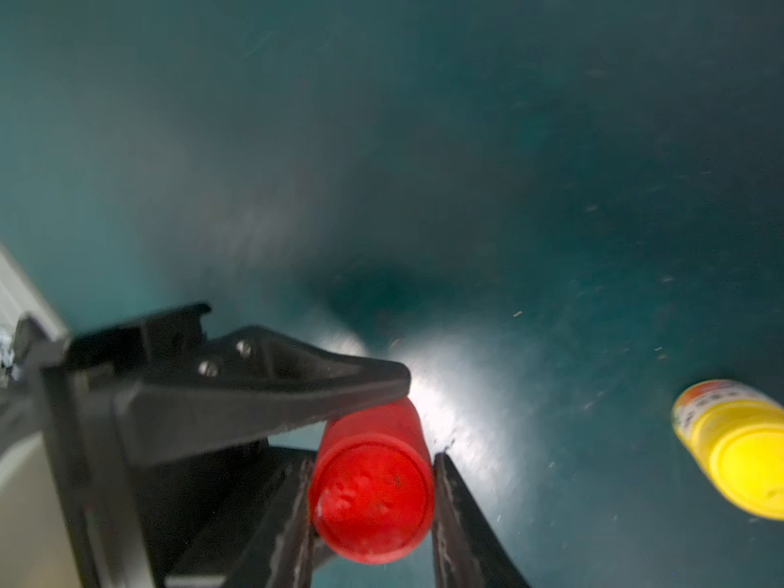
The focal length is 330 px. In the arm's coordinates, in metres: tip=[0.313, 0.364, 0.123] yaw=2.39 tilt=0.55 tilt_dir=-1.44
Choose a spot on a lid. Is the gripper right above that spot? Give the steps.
Lid: at (371, 495)
Spot straight below the gripper: (366, 475)
Gap right in the picture ≈ 0.007 m
Gap up in the picture ≈ 0.004 m
Picture right, in the arm's axes = (cos(yaw), sin(yaw)) = (cos(2.39), sin(2.39)) = (-0.731, 0.683)
Picture up, in the arm's axes = (-sin(yaw), cos(yaw)) = (-0.683, -0.731)
Move = gap right · picture right + gap up · picture up = 0.007 · (-0.731, 0.683) + 0.004 · (-0.683, -0.731) = (-0.008, 0.002) m
New position = tip + move = (0.313, 0.364) + (-0.008, 0.002) = (0.305, 0.366) m
Distance to move = √((-0.008)² + 0.002²) = 0.008 m
Lined up (within 0.02 m)? 0.008 < 0.02, so yes
